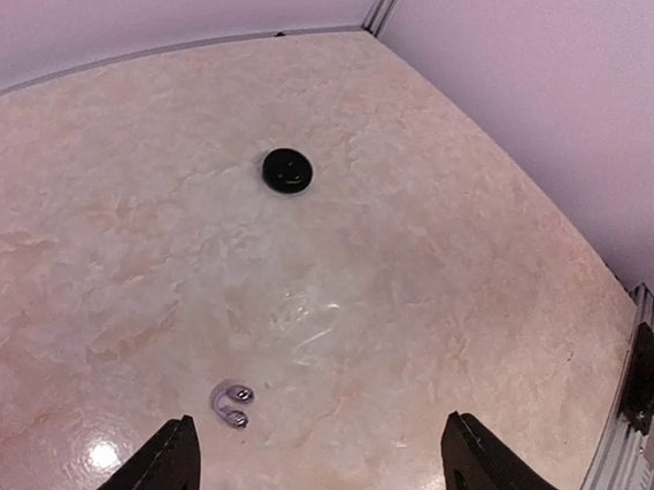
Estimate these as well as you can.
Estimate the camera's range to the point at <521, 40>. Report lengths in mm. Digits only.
585
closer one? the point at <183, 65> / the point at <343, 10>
point at <183, 65>
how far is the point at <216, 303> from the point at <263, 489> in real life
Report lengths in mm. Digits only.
142
